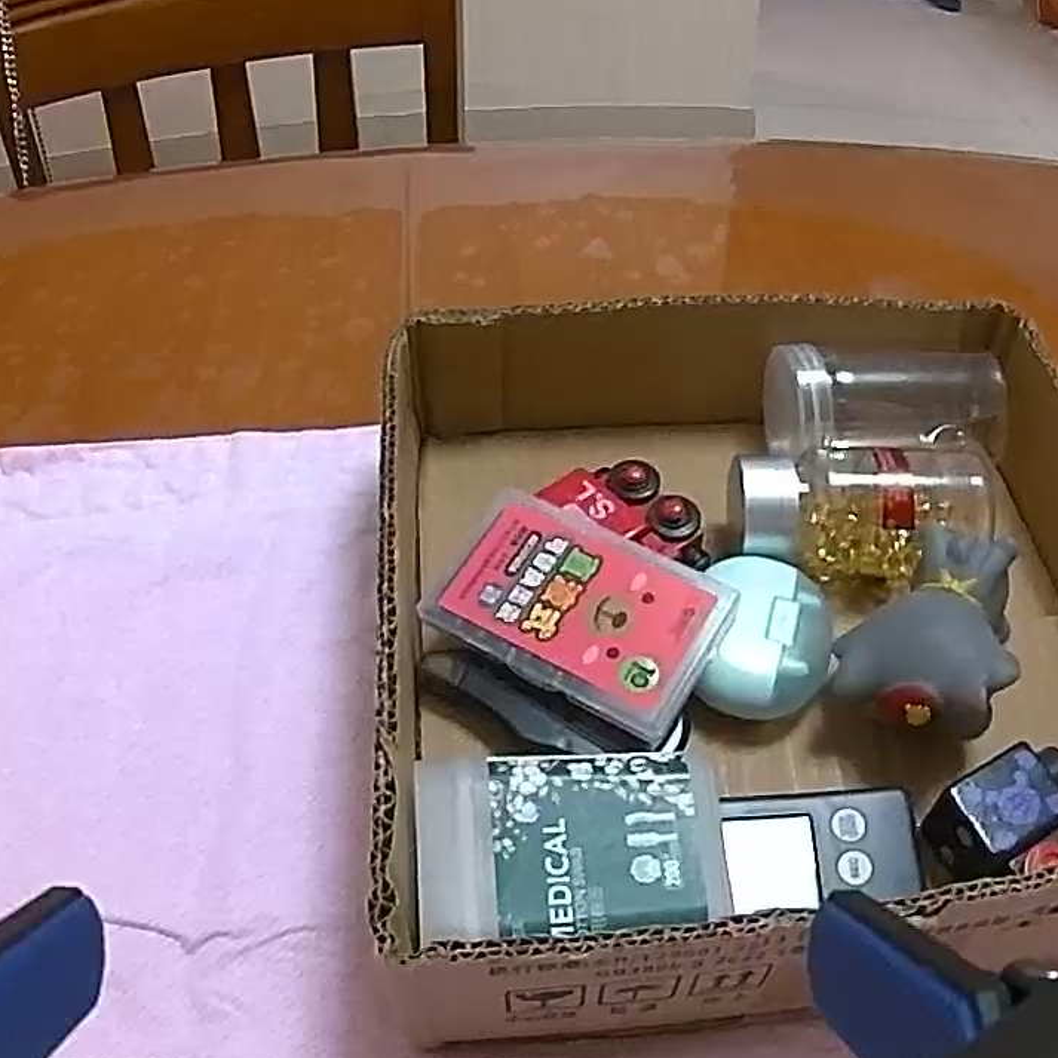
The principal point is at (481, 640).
What is the position of the pink card pack in cm, measured from the camera along the axes x right, y up, z backward? Answer: (3.8, 1.0, -33.9)
